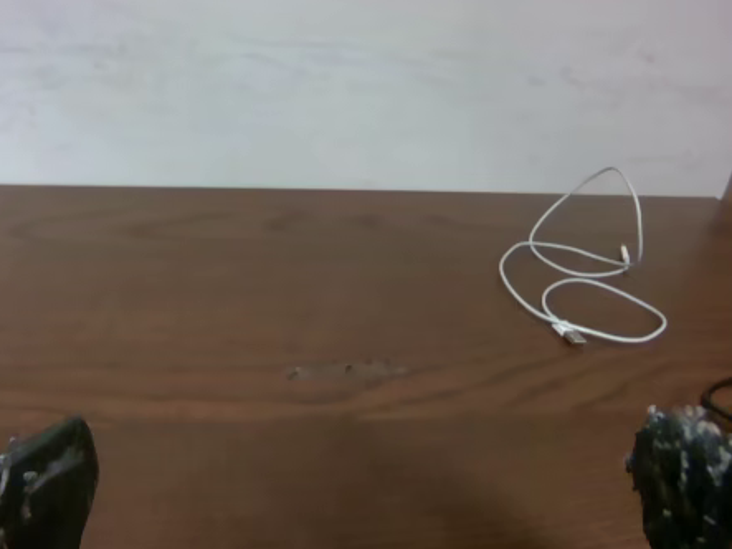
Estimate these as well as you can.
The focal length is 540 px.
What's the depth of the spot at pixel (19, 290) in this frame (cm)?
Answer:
Depth: 41.2 cm.
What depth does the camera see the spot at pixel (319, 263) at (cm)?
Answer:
Looks like 48.0 cm.
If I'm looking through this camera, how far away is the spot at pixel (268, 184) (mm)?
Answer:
Somewhere near 608 mm.
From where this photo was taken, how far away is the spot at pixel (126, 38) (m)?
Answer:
Close to 0.515 m.
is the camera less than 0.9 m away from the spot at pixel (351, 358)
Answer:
yes
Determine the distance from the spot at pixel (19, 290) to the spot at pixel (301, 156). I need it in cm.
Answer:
Around 30.8 cm.
